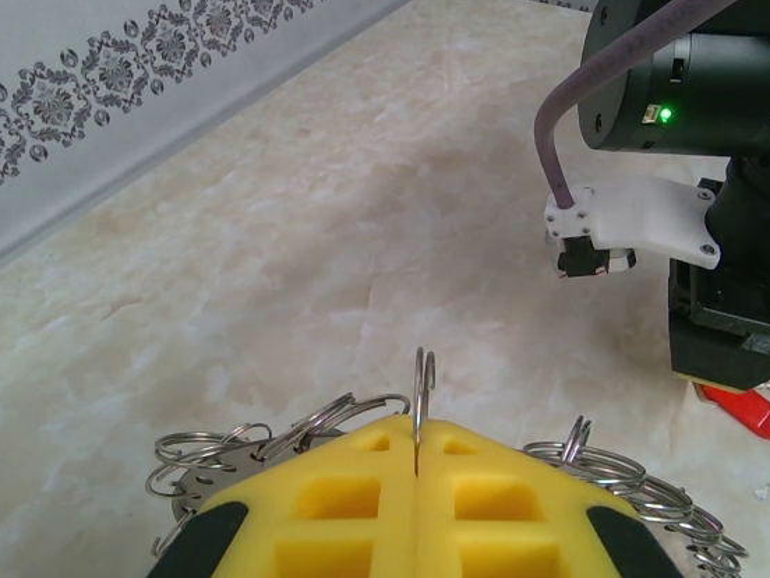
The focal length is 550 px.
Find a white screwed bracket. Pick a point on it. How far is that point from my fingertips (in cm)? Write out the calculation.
Where the fingertips would meet: pixel (418, 447), depth ≈ 9.4 cm
White screwed bracket: pixel (625, 214), depth ≈ 25.2 cm
Ahead = object depth - fingertip depth = 25.2 - 9.4 = 15.8 cm
Right of the fingertips ≈ 9.7 cm
Down from the fingertips ≈ -5.0 cm
Total distance = √(ahead² + right² + down²) = √(15.8² + 9.7² + (-5.0)²) = 19.2 cm
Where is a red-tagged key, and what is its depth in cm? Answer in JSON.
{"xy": [749, 406], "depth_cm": 30.2}
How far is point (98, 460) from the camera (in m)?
0.307
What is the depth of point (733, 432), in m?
0.297
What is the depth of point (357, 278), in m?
0.390
